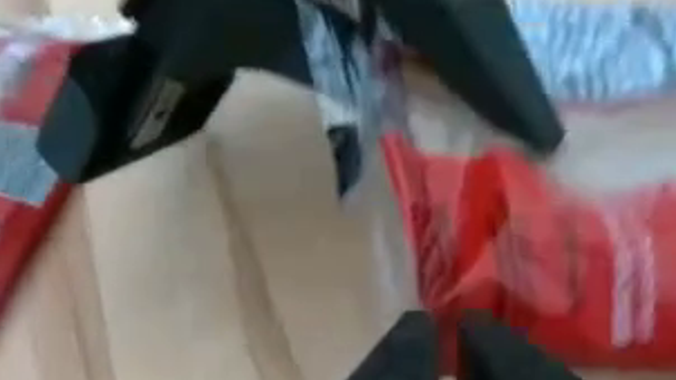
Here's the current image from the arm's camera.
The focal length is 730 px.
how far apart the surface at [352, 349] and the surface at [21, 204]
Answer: 11.8 centimetres.
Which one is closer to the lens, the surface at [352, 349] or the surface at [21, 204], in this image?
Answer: The surface at [352, 349].
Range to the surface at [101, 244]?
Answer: 21.7 centimetres.
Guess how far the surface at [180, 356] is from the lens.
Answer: 18.8 centimetres.
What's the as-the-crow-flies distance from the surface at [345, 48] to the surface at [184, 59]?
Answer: 4.2 centimetres.
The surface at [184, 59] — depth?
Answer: 17.0 centimetres.
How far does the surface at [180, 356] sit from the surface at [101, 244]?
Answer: 4.9 centimetres.
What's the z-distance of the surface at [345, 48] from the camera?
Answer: 15.1 centimetres.
